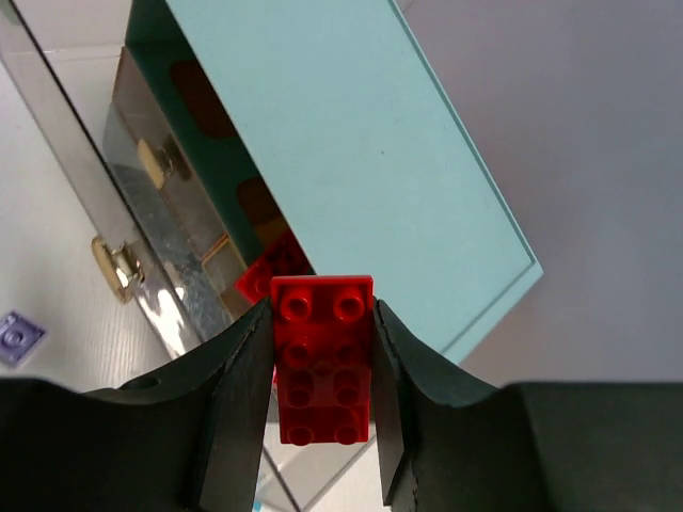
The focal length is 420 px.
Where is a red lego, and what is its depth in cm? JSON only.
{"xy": [321, 312], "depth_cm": 13.4}
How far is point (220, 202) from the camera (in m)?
0.32
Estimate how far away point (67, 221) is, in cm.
39.5
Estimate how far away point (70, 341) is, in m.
0.37
